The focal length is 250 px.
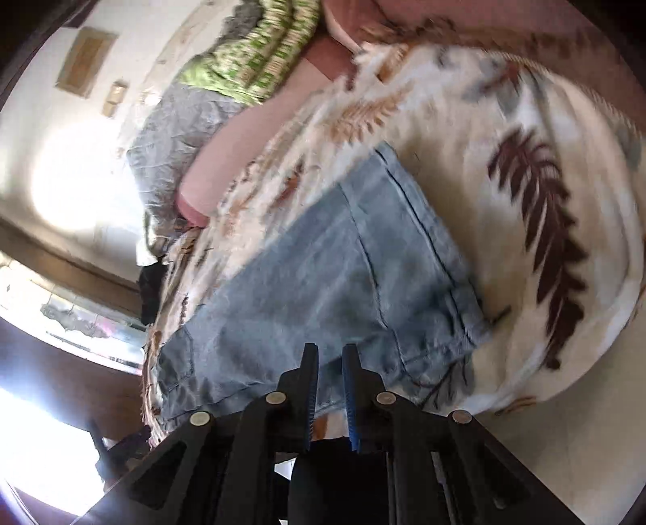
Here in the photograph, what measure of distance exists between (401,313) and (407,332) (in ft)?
0.040

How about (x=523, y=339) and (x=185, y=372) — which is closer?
(x=523, y=339)

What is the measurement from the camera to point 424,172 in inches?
7.23

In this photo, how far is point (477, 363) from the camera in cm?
12.1

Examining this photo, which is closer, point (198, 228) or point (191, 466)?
point (191, 466)

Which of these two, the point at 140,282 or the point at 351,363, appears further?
the point at 140,282

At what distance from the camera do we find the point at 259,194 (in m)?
0.462

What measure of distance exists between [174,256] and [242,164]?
46.5 centimetres

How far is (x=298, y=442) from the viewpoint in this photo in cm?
6.6

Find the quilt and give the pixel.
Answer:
[525, 120]

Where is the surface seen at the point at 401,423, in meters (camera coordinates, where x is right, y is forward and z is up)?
(0.023, 0.066, -0.043)

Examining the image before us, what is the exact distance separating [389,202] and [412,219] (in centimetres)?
3.0

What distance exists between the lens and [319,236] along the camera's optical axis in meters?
0.226

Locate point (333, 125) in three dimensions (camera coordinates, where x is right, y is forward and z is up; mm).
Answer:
(9, 346, 260)

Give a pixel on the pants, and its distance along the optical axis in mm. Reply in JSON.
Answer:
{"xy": [331, 275], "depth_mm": 200}

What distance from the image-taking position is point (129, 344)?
109.6 centimetres

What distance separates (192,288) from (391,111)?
23.49 inches

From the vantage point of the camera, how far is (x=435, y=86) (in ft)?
0.694

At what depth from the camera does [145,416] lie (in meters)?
0.630
